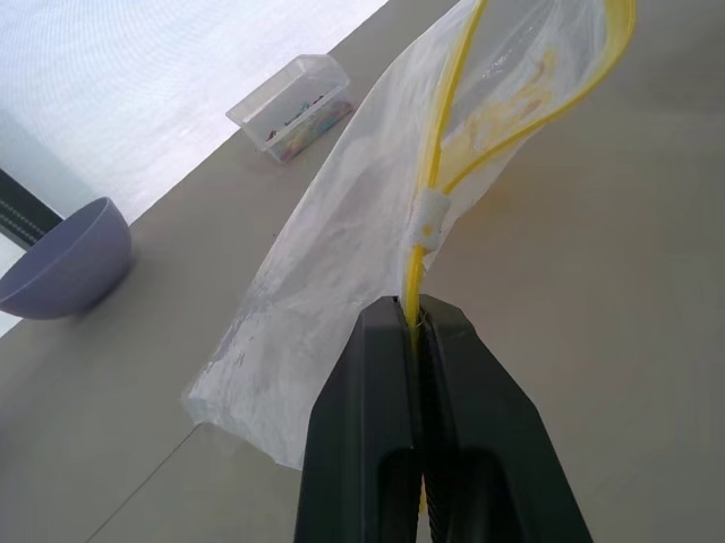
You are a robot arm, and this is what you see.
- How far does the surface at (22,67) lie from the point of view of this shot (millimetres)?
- 660 millimetres
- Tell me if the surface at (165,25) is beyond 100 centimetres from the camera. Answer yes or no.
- No
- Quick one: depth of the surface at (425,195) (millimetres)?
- 88 millimetres
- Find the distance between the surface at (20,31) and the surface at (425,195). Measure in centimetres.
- 81.4 centimetres
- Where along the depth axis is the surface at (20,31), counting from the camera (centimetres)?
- 64.2 centimetres
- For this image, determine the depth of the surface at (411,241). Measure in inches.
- 3.5 inches
